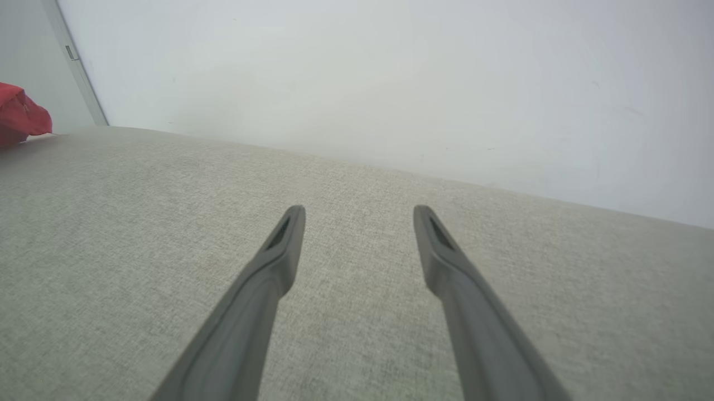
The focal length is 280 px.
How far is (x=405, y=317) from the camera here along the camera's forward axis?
0.146 metres

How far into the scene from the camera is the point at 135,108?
0.719 metres

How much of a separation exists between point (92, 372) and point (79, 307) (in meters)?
0.047

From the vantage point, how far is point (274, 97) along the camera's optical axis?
549 millimetres

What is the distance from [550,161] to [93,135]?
0.733 m

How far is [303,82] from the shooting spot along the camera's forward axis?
512 millimetres

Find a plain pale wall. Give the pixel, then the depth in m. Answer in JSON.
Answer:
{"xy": [390, 72], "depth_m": 0.450}

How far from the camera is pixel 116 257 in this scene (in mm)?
176

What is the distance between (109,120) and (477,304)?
1.086 m

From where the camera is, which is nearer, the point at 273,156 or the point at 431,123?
the point at 273,156

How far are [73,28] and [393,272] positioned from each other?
1.033 meters

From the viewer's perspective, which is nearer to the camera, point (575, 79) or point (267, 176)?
point (267, 176)

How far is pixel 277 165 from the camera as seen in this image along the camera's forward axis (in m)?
0.317

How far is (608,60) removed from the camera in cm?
34.6

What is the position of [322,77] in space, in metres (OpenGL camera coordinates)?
(-0.062, 0.219, -0.494)

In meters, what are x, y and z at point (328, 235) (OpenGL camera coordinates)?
(-0.021, -0.028, -0.202)

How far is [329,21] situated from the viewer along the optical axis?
0.445 metres

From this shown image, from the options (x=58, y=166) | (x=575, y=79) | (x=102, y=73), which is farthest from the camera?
(x=102, y=73)
